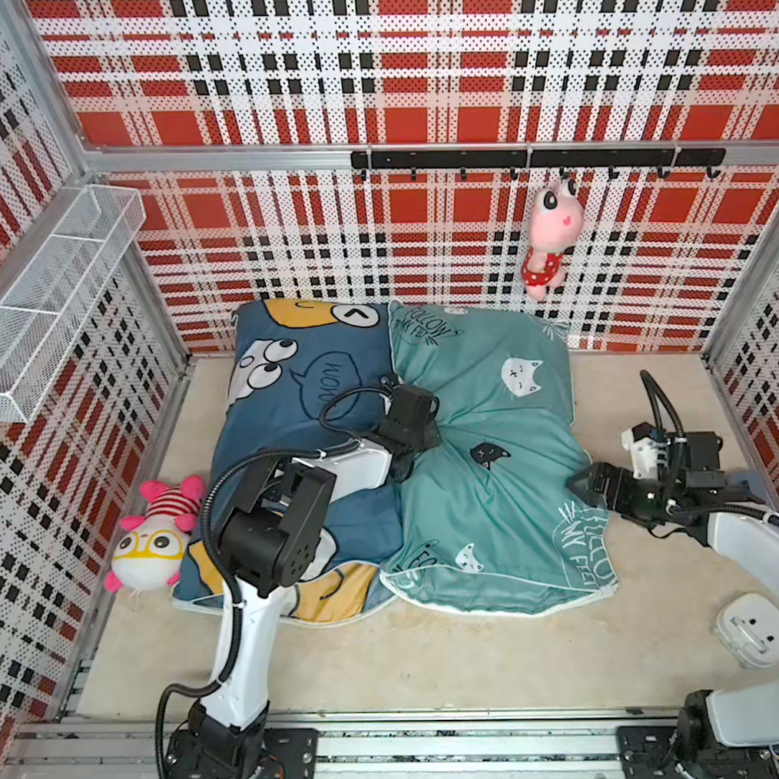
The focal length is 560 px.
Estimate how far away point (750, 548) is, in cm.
57.9
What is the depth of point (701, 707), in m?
0.666
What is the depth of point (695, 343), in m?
1.250
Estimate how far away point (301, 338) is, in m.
1.061
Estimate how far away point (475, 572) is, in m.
0.909
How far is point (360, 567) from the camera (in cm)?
91.0
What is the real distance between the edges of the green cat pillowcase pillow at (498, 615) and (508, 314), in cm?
62.1
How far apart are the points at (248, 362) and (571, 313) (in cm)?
68.5
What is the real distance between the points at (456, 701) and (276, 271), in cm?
83.7
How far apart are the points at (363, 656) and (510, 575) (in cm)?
26.1
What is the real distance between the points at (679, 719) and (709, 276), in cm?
82.4
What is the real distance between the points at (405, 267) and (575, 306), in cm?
37.9
